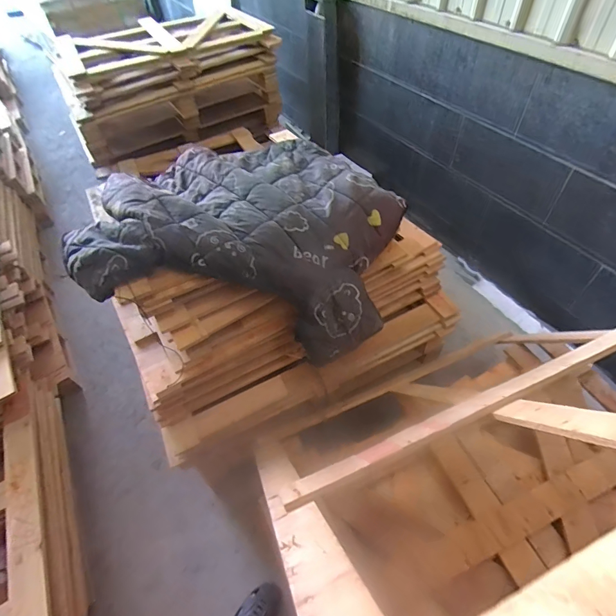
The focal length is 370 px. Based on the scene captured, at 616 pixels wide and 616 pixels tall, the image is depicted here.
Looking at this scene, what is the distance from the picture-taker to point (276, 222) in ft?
3.225

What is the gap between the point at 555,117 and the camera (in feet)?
5.045

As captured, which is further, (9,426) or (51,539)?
(9,426)

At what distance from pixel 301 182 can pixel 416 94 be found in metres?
1.491

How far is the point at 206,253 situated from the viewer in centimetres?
94.0

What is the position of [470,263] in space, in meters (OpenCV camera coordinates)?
(1.032, -0.284, 2.333)

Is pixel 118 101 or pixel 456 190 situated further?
pixel 456 190

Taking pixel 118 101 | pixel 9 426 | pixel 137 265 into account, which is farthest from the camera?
pixel 118 101

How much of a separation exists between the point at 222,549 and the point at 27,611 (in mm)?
548

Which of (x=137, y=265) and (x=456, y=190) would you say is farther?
(x=456, y=190)

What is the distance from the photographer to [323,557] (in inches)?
18.89

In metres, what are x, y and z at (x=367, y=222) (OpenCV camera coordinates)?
(0.172, -0.246, 1.060)

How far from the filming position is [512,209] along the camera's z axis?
6.319 ft

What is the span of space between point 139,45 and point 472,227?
2.143m

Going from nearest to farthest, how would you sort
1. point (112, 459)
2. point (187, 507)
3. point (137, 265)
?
point (137, 265)
point (187, 507)
point (112, 459)

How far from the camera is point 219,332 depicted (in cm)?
100.5

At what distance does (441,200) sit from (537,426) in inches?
76.76

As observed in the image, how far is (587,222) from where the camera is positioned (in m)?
1.598

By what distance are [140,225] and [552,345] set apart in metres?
1.345

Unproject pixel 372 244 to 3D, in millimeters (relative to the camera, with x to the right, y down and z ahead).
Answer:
(189, -187, 1075)

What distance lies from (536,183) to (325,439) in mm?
1553

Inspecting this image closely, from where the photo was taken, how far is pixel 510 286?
2.120 meters

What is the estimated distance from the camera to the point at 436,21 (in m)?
1.836
